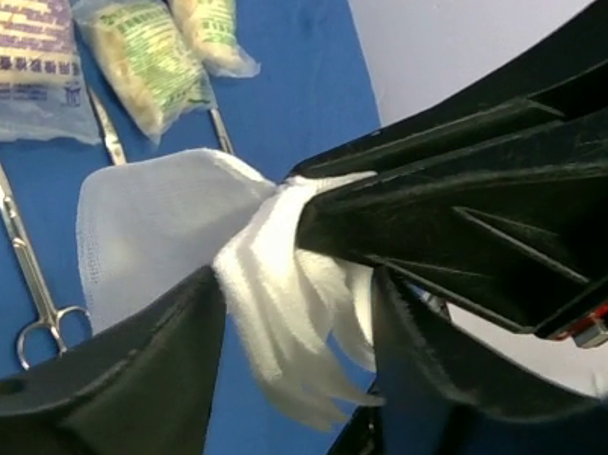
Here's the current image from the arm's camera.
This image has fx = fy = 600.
* **depth of pixel (26, 126):** 331mm
* **pixel (233, 34) range from camera:** 498mm
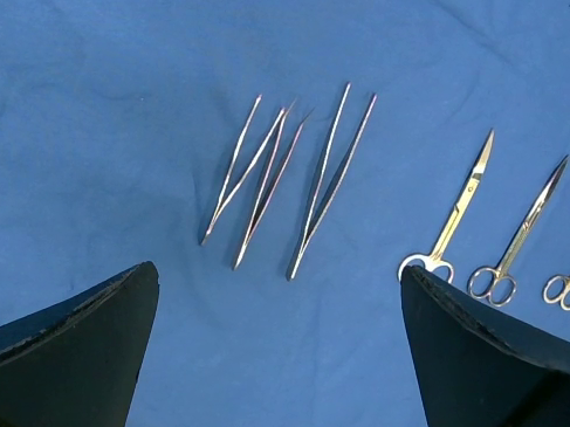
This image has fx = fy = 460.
* **depth of pixel (517, 336):** 86mm
* **pixel (368, 15) range from camera:** 283mm
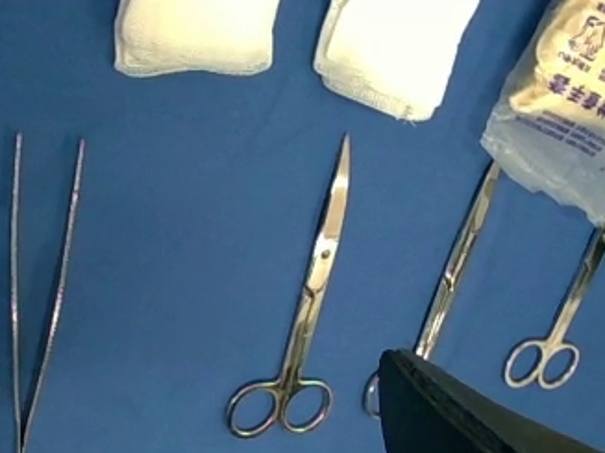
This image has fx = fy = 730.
* **depth of pixel (87, 272):** 250mm
* **pixel (108, 121) range from camera:** 236mm
